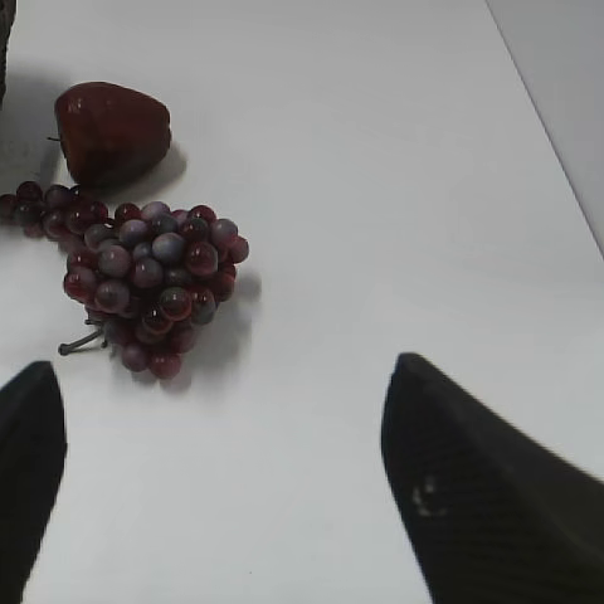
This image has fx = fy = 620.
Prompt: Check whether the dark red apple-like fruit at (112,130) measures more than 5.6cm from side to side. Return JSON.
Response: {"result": true}

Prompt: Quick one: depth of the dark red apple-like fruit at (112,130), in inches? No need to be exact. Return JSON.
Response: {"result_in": 17}

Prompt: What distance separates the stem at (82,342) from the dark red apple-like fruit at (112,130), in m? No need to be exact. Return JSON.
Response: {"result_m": 0.15}

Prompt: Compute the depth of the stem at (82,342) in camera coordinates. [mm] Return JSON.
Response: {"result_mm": 387}

